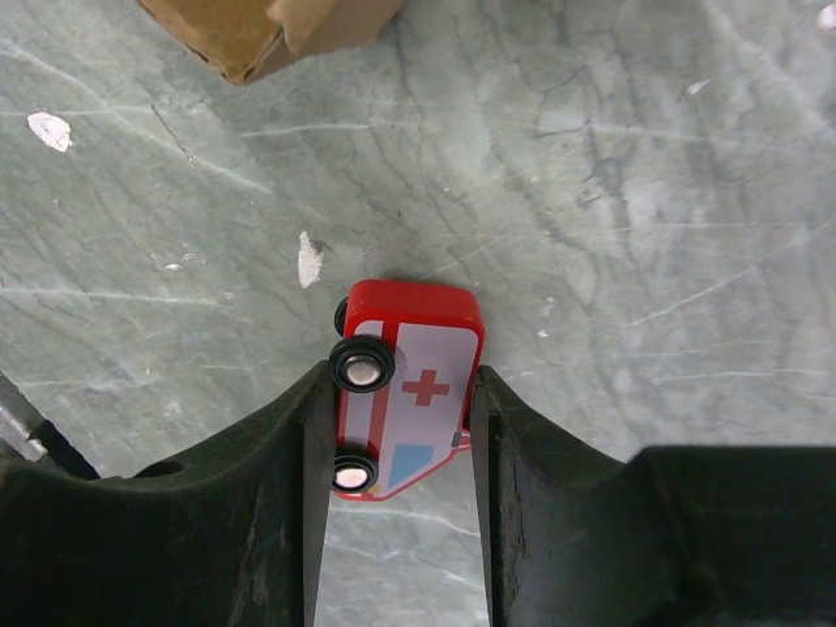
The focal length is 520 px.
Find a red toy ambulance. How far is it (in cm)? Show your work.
Position in the image: (405, 362)
Edges: (338, 386), (468, 399)
Size in the image = sqrt((468 - 338)**2 + (399 - 386)**2) = 131 px
Actual size ~ 3.5 cm
Distance = focal length * actual size / size in the image = 520 * 3.5 / 131 = 13.9 cm
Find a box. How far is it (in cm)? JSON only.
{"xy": [248, 39], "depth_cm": 6.8}
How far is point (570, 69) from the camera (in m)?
0.115
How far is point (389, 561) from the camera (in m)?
0.212
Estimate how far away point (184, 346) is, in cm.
16.1
